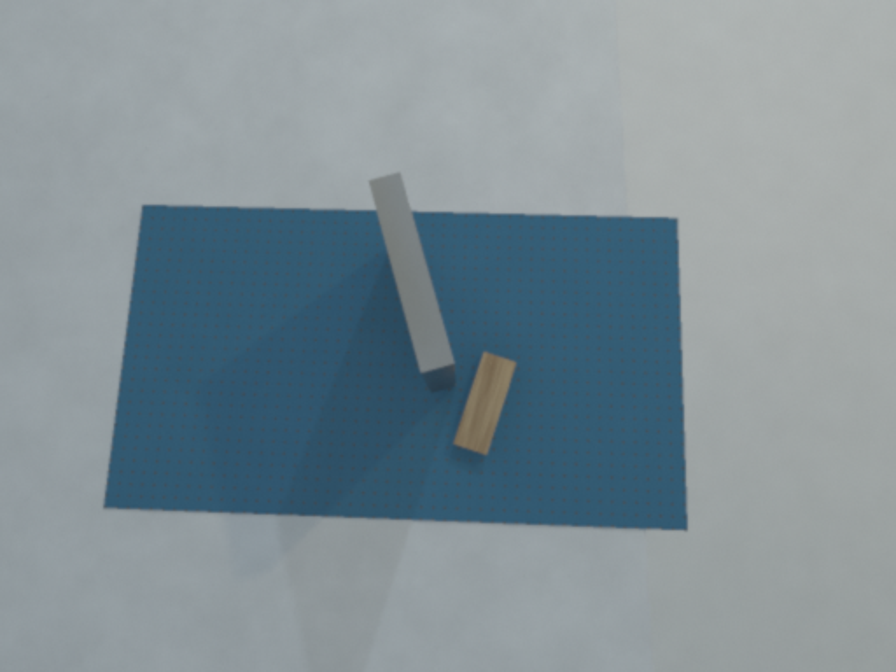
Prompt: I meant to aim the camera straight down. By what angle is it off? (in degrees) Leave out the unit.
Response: 11

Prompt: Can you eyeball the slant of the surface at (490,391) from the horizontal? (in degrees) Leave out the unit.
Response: 0

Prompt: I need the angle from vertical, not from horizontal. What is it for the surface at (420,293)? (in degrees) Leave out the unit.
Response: 90

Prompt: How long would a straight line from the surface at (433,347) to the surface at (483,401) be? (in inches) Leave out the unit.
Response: 5.4

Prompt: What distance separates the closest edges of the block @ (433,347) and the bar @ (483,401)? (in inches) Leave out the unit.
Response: 0.5

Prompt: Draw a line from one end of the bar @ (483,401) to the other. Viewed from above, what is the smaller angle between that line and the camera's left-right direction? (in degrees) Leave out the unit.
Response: 71

